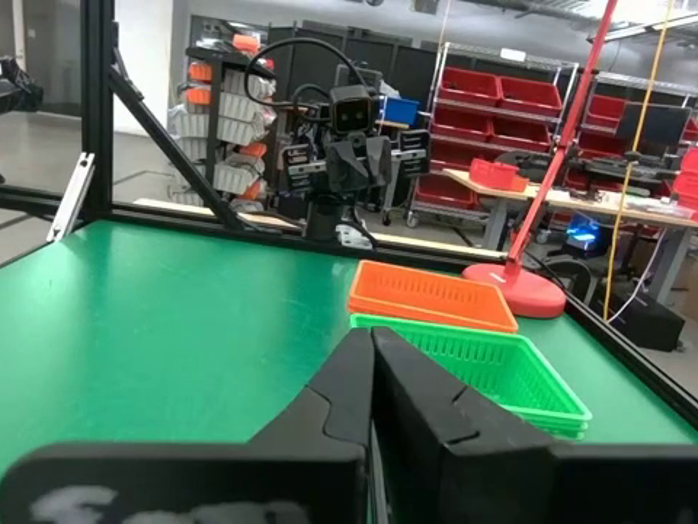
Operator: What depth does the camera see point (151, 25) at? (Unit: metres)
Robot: 3.893m
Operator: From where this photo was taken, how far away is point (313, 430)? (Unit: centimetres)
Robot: 6.0cm
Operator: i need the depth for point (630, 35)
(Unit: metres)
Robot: 3.913m
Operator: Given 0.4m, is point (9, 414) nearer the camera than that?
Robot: yes
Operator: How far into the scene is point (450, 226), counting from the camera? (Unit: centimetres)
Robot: 352.3cm
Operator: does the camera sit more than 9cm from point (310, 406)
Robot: no
